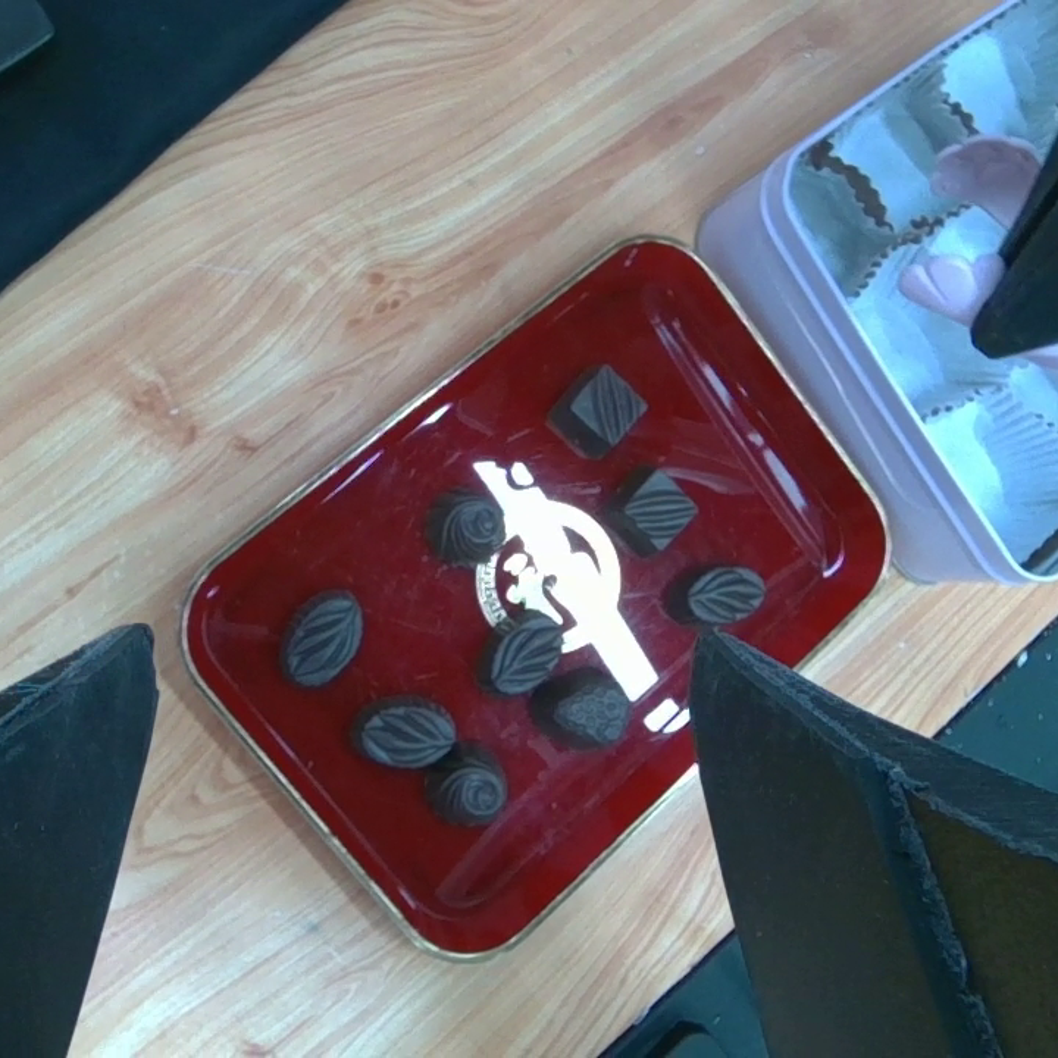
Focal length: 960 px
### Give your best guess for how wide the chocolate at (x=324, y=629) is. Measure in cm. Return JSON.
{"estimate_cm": 3.4}

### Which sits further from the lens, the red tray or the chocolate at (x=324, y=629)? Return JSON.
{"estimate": "red tray"}

